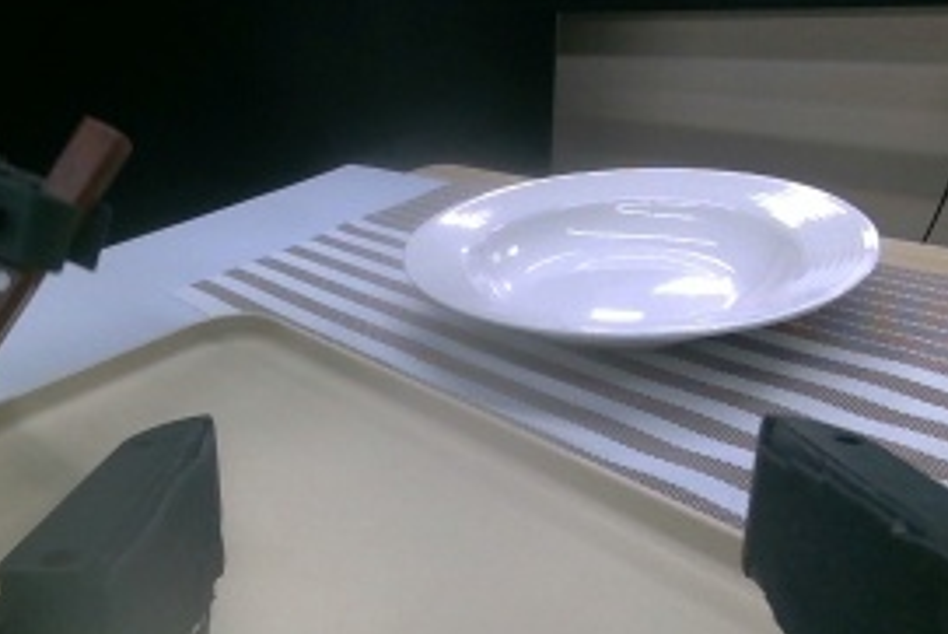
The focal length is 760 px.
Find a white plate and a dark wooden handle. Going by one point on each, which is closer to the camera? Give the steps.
White plate: pixel (641, 257), depth ~ 40.0 cm
Dark wooden handle: pixel (92, 155), depth ~ 24.2 cm
Comparison: 24.2 < 40.0
Answer: dark wooden handle
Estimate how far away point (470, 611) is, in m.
0.214
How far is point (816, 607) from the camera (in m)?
0.076
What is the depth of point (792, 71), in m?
1.349
